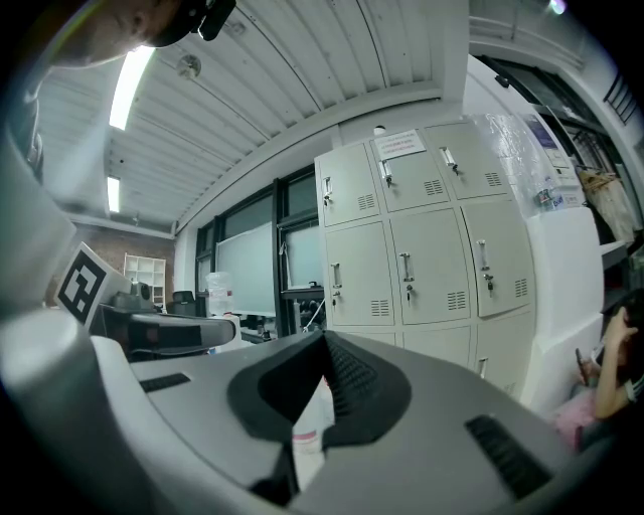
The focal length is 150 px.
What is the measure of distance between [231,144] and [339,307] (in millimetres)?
2326

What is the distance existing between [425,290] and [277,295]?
5.057 ft

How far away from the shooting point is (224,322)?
0.133m

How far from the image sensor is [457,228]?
1.514ft

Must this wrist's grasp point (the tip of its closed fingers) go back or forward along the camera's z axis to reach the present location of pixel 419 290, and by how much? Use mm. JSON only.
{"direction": "forward", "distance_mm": 402}

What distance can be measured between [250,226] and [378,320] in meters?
2.385

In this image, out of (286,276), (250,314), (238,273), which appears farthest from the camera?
(238,273)

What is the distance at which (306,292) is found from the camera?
1.565m

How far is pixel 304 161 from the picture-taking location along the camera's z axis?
1.723 m

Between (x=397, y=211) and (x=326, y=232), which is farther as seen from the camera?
(x=326, y=232)

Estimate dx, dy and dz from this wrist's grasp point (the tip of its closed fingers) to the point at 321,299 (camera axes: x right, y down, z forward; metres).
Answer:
(-0.022, 0.379, 1.443)

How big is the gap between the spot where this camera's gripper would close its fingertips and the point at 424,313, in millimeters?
558

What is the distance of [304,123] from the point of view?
55.60 inches

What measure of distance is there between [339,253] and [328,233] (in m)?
0.112

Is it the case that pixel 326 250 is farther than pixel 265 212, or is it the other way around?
pixel 265 212

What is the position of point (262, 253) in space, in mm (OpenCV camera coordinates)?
(-857, -52, 2014)

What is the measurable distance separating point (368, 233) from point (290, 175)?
1803 mm

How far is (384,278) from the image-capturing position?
22.49 inches

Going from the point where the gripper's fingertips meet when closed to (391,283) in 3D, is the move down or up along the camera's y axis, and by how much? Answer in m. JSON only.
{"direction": "down", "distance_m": 0.045}

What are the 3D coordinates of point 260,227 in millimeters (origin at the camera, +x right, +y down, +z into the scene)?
(-937, -437, 2107)

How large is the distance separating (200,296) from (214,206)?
2010 millimetres

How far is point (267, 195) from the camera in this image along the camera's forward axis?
2.213 m

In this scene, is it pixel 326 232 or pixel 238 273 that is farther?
pixel 238 273

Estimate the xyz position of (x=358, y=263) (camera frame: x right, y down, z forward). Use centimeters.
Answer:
(14.4, 2.2, 62.6)

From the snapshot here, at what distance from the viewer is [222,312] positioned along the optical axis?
4.609 feet

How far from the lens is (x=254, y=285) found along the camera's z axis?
2025 millimetres

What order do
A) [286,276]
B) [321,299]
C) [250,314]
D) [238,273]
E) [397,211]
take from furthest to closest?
1. [238,273]
2. [250,314]
3. [286,276]
4. [321,299]
5. [397,211]
